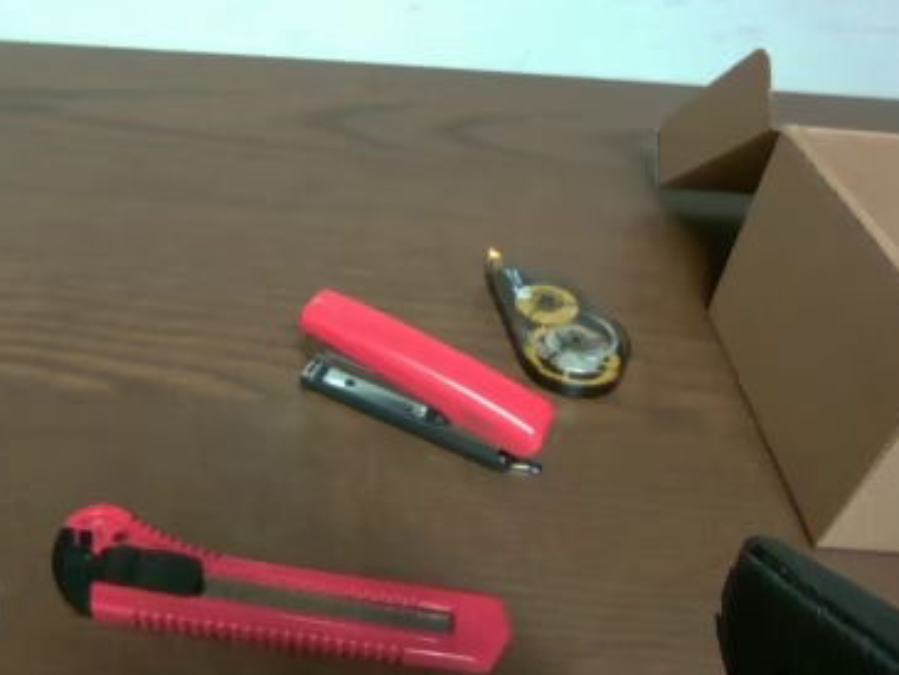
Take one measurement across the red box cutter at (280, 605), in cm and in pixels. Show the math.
Physical size ~ 14.1 cm
Opposite edges: (56, 551), (497, 657)
Size in the image = sqrt((497 - 56)**2 + (657 - 551)**2) = 454 px
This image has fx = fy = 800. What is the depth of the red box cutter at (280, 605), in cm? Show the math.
Distance from the camera = focal length * physical size / size in the image = 800 * 14.1 / 454 = 24.8 cm
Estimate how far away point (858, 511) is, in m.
0.271
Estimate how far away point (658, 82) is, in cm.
59.8
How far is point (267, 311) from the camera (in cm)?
36.9
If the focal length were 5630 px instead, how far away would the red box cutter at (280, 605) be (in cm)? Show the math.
Distance from the camera = focal length * physical size / size in the image = 5630 * 14.1 / 454 = 174.9 cm
